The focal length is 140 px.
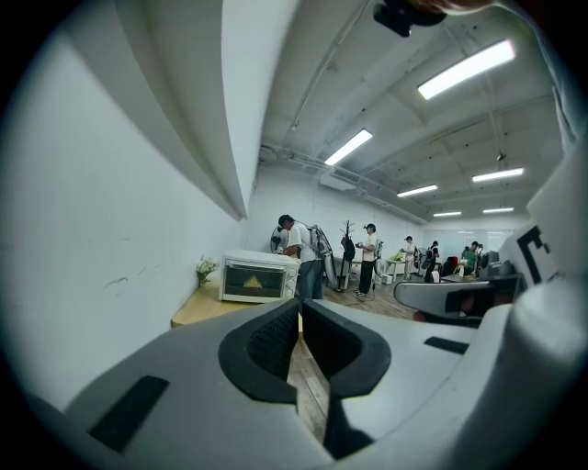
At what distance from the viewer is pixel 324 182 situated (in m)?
3.925

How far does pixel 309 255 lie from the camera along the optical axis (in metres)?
1.795

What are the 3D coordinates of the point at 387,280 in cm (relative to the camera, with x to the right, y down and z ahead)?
(300.7, 158.2, 401.1)

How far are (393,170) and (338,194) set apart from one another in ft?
5.847

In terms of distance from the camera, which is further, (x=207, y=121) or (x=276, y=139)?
(x=276, y=139)

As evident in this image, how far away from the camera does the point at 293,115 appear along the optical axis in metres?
1.917

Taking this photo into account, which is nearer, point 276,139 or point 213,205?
point 213,205

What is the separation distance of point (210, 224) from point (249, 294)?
23.31 inches

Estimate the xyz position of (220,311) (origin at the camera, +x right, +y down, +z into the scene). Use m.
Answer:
(-0.374, 0.389, 0.582)

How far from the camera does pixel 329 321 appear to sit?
0.074 metres

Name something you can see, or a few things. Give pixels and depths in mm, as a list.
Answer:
- toaster oven [258, 276]: 761 mm

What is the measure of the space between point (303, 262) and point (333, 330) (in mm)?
1750

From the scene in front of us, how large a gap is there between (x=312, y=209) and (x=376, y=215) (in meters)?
2.500

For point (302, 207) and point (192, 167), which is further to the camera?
point (302, 207)

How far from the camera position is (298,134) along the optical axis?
8.057 ft

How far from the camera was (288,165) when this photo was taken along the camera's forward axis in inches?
152.30

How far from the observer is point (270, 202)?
3.732 meters

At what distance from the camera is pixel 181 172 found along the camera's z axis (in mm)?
404
